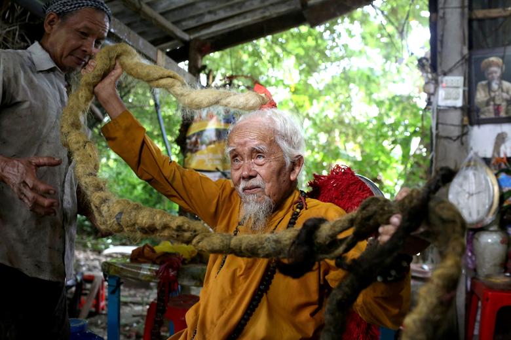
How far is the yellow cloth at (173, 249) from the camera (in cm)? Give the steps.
Endpoints: (155, 245), (195, 255)
Actual span ≈ 29.8 cm
Span in pixels = √((195 − 155)² + (255 − 245)²) = 41 px
Focal length ≈ 450 px
Depth = focal length × actual span / span in pixels = 450 × 29.8 / 41 = 327.1 cm
